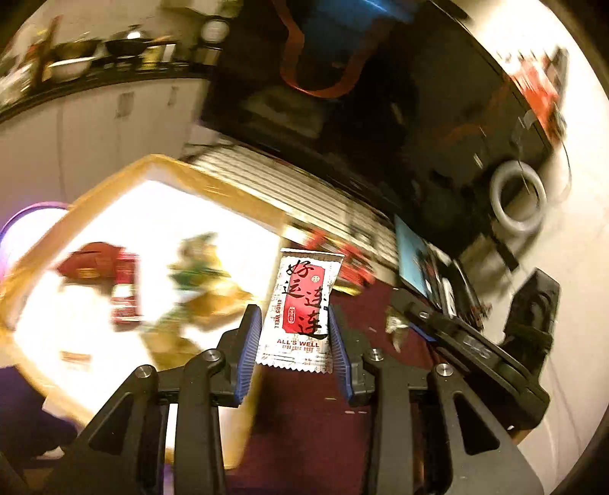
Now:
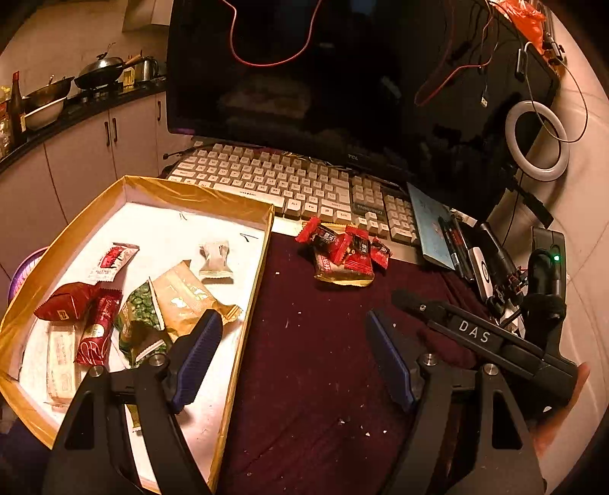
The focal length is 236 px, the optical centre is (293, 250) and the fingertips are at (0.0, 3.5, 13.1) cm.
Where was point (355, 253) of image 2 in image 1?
[348, 266]
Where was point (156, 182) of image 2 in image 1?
[187, 169]
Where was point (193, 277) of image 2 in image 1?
[218, 262]
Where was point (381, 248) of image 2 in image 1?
[368, 266]
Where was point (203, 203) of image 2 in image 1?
[226, 197]
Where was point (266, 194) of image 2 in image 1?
[279, 202]
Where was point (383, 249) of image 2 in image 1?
[369, 268]
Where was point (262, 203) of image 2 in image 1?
[278, 209]
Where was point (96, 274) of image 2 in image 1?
[112, 237]
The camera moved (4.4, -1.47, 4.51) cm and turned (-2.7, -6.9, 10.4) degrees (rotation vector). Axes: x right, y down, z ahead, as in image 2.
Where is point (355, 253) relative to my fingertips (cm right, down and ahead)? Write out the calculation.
In image 1: (348, 266)
Lens distortion: small
Corrected for the turn = (348, 266) rotated by (2.7, 6.9, -10.4) degrees = (380, 242)
Parallax in x = 380 - 355 = 25 px
Pixels from centre = 380 - 293 = 87 px
Depth = (focal length × move right - pixels from centre × move ahead) / parallax = (236 × 4.4 - 87 × 4.51) / 25 = (1038.4 - 392.37) / 25 = 646.03 / 25 = 25.8 cm
Right of the camera = (x - centre x) × depth / focal length = (355 - 293) × 25.8 / 236 = 6.8 cm
Down from the camera = (y - centre y) × depth / focal length = (253 - 250) × 25.8 / 236 = 0.3 cm
From the fingertips = (right, down, depth) - fingertips = (6.8, 0.3, 25.8) - (0.0, 3.5, 13.1) = (6.8, -3.2, 12.7) cm
Would the fingertips close on that exact spot? no
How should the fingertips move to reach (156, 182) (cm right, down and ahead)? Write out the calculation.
In image 1: (187, 169)
Lens distortion: too large to triangulate
Depth by eye ≈ 27.1 cm
Right of the camera ≈ -18.6 cm
Down from the camera ≈ -9.2 cm
From the fingertips = (right, down, depth) - fingertips = (-18.6, -9.2, 27.1) - (0.0, 3.5, 13.1) = (-18.6, -12.7, 14.0) cm
Would the fingertips close on that exact spot? no
